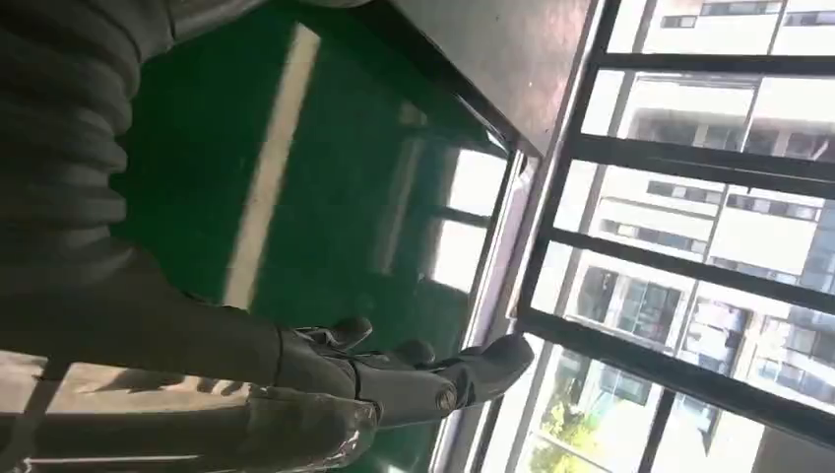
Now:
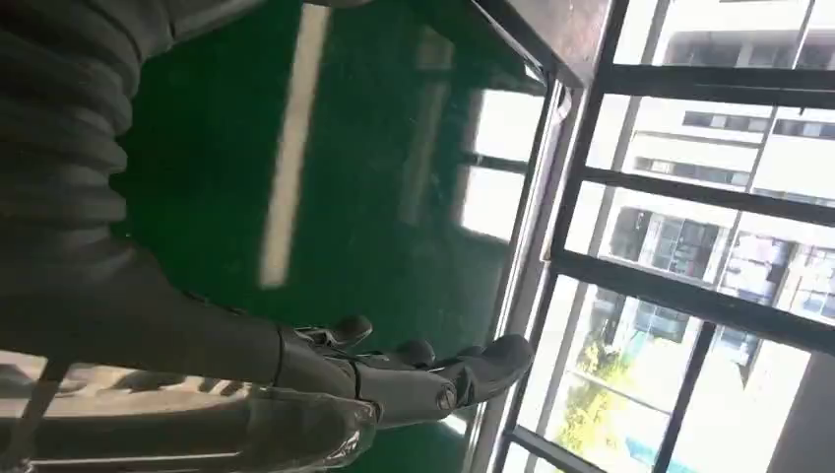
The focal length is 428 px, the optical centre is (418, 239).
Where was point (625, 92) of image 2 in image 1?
[592, 159]
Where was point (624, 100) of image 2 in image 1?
[592, 166]
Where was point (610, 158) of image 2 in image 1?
[578, 220]
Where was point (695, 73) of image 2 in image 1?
[657, 148]
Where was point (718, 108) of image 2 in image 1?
[678, 181]
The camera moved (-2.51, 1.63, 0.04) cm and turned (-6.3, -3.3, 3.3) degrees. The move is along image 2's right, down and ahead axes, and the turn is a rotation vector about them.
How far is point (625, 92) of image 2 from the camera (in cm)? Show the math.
In image 1: (592, 159)
Lens distortion: small
With the camera's turn undone = (592, 159) rotated by (6.3, 3.3, -3.3) degrees = (620, 95)
Shift in x = 620 - 625 = -5 px, too small to triangulate
Estimated depth: about 235.1 cm
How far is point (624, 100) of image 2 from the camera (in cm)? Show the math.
In image 1: (592, 166)
Lens distortion: small
With the camera's turn undone = (592, 166) rotated by (6.3, 3.3, -3.3) degrees = (620, 103)
Shift in x = 620 - 624 = -4 px, too small to triangulate
Estimated depth: about 235.8 cm
